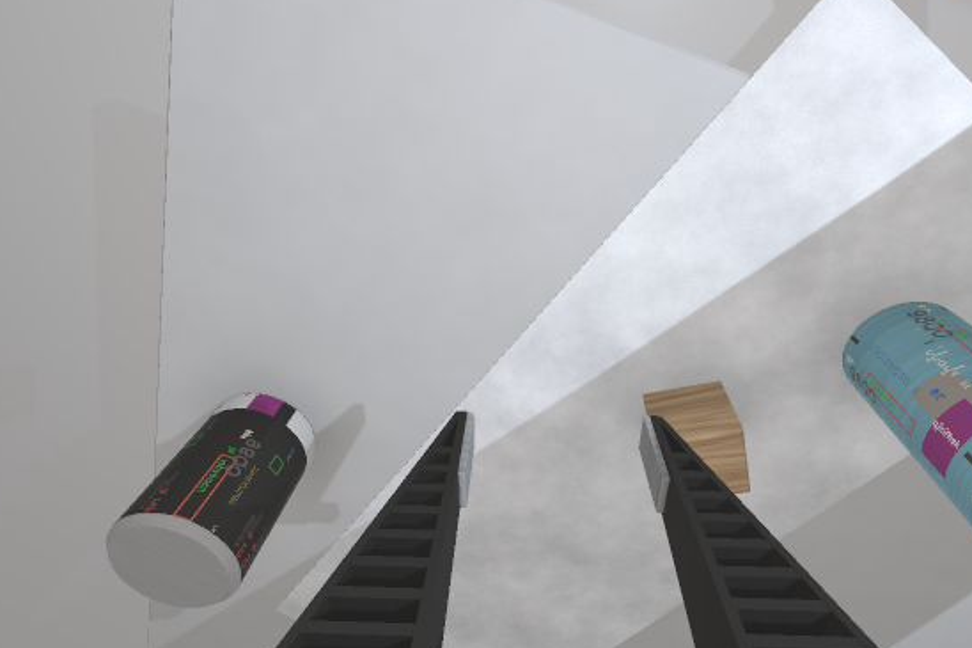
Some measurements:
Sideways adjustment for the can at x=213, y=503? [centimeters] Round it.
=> About 18 centimeters to the left, I think.
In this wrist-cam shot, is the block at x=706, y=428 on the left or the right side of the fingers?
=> Right.
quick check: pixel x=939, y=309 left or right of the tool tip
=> I'd say right.
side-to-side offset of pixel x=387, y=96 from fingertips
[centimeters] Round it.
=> 8 centimeters to the left or so.
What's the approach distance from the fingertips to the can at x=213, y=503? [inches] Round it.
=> About 4 inches along the axis.
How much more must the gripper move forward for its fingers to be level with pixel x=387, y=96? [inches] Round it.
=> Roughly 7 inches ahead of the tips.
